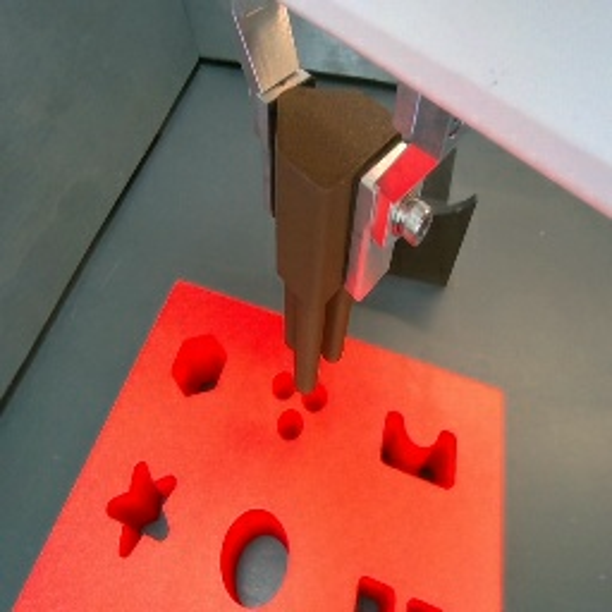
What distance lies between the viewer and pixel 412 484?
0.209 meters

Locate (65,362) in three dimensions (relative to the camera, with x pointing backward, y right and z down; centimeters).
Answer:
(-30.5, -19.2, 3.3)

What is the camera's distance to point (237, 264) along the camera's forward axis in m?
0.348

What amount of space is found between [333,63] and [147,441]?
0.405 metres

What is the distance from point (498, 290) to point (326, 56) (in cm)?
30.3

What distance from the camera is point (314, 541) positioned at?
0.197 metres

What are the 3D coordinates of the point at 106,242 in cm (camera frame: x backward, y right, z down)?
(-36.4, -18.8, -4.8)

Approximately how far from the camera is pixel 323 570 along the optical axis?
0.191 meters

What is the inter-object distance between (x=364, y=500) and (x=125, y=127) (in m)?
0.372

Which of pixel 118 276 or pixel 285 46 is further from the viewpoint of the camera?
pixel 118 276

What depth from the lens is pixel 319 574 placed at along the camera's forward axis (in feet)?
0.622

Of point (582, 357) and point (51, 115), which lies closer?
point (582, 357)

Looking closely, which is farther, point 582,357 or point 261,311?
point 582,357

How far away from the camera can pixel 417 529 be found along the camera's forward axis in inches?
7.81

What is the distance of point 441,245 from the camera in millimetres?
305

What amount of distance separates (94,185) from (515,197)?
42.5cm

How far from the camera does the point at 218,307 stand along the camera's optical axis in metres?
0.265

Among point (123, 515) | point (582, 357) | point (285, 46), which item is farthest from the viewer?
point (582, 357)

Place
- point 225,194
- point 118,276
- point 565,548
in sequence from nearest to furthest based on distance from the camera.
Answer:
point 565,548 → point 118,276 → point 225,194

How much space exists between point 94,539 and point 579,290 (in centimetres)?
39.5

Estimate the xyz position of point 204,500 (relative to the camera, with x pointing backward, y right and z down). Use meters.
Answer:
(-0.207, -0.052, 0.080)

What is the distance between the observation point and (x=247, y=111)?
1.502 ft

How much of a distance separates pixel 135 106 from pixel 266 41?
0.359 meters
